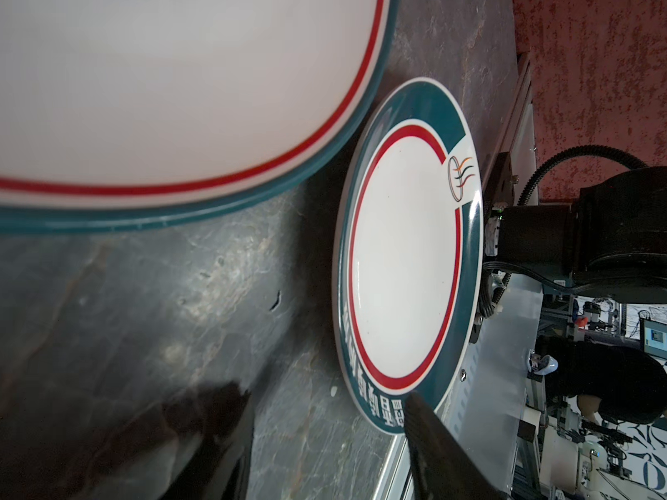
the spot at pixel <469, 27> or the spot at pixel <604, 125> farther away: spot at pixel <604, 125>
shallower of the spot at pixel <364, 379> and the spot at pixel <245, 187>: spot at pixel <245, 187>
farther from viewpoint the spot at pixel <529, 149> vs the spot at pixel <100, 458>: spot at pixel <529, 149>
